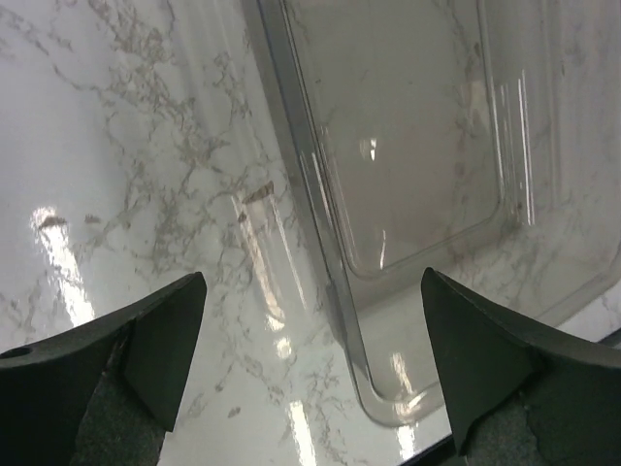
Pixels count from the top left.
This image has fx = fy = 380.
Operator: I need to know which of the spot at x=361, y=323 and the spot at x=167, y=100 is farther from the camera.
Robot: spot at x=361, y=323
Operator: Work out how far the spot at x=423, y=428 is from the spot at x=49, y=246. Measure in millimetres.
Robot: 371
Operator: camera to the spot at x=49, y=246 distance pls
Measure in millimetres.
Robot: 220
Operator: How far from the camera would you say the spot at x=423, y=428 is in millimetres?
Robot: 390
Operator: Depth of the spot at x=475, y=58 from the viewer in millimetres?
Robot: 341
Operator: The spot at x=127, y=139 is how far from the camera in millimetres?
Robot: 229
Operator: depth of the spot at x=451, y=306
Measure in millimetres.
Robot: 118
Operator: Judging from the image, how far is the spot at x=167, y=100 from the spot at x=127, y=139 in millimetres?
Robot: 34
